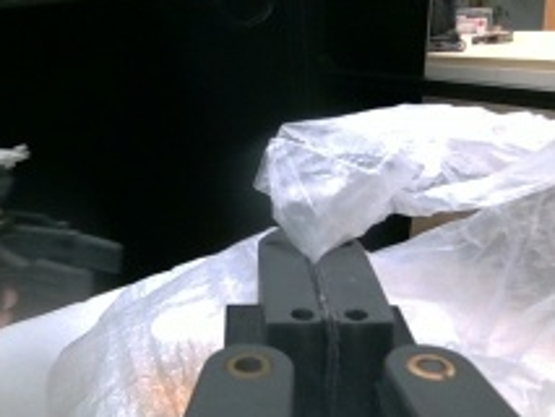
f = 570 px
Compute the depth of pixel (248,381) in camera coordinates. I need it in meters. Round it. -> 0.07 meters
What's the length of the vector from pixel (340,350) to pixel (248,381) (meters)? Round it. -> 0.02 meters
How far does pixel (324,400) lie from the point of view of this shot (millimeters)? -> 83 millimeters
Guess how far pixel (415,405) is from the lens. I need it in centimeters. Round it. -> 6 centimeters
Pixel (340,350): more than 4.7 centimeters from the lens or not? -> yep
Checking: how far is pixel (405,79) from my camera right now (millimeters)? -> 1370 millimeters
